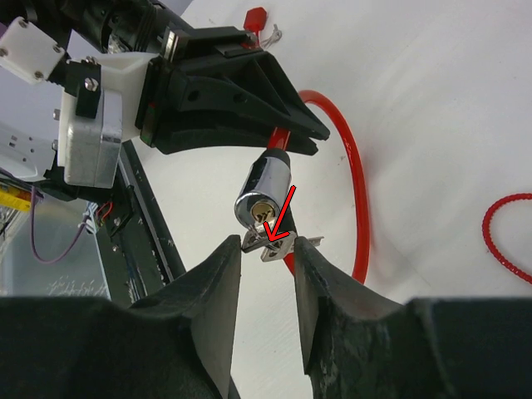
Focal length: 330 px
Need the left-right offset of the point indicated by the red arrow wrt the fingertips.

right by 0.2 cm

